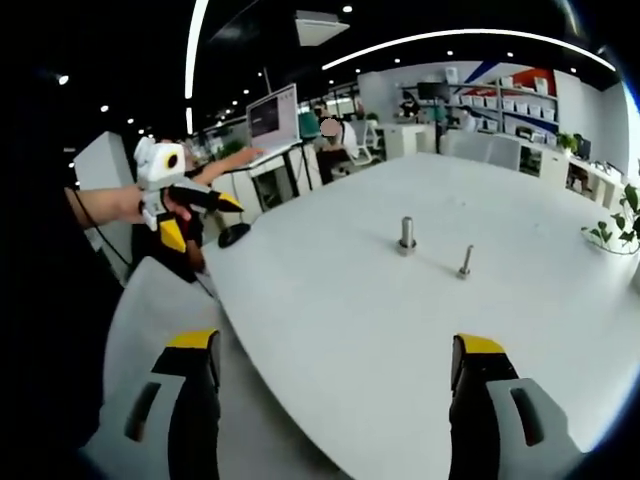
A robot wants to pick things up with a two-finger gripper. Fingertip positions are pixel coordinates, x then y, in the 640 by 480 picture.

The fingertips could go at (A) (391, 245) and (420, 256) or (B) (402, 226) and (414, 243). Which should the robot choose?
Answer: B

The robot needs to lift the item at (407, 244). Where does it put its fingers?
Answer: [[390, 237], [422, 230]]

